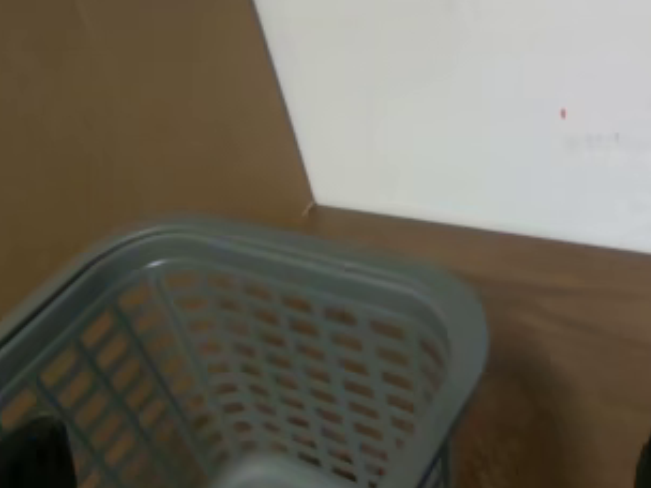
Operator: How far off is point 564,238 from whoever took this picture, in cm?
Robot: roughly 78.7 cm
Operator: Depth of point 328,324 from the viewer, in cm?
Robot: roughly 45.6 cm
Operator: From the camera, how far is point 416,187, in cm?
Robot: roughly 84.8 cm
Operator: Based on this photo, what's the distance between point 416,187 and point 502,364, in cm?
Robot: roughly 25.9 cm
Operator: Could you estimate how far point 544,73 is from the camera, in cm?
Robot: roughly 66.9 cm
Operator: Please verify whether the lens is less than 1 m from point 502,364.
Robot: yes
